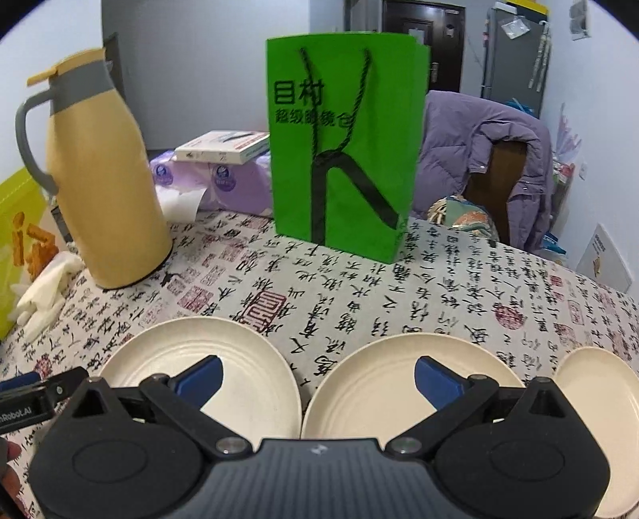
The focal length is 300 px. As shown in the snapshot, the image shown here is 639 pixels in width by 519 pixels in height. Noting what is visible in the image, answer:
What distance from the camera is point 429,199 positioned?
877 millimetres

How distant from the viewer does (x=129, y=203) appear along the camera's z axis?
301 millimetres

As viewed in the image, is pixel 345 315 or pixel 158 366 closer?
pixel 158 366

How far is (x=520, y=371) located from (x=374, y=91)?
32.8cm

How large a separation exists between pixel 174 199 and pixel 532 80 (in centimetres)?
292.1

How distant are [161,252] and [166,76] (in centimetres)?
351.7

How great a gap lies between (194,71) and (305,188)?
3.207 metres

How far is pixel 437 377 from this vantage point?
0.110 meters

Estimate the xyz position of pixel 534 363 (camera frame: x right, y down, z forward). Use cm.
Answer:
(23.6, 8.3, 25.7)

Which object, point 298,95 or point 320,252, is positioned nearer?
point 298,95

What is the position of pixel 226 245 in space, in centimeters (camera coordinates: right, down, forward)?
(-13.1, -6.0, 39.9)

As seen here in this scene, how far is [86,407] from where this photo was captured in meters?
0.063

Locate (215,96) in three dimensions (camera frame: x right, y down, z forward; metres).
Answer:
(-1.080, -1.985, 2.452)

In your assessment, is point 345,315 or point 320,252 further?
point 320,252

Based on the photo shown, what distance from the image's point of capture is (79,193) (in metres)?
0.246

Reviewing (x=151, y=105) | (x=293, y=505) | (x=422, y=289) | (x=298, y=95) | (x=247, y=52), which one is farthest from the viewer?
(x=151, y=105)

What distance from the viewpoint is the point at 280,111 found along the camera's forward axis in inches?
12.05

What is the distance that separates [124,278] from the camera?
13.34 inches

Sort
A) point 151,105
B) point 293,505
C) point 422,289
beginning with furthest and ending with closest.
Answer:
point 151,105 > point 422,289 > point 293,505

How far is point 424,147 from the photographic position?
0.843m

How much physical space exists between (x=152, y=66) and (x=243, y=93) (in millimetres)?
1487

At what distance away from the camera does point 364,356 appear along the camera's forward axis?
24.9 centimetres

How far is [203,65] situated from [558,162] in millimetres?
3229
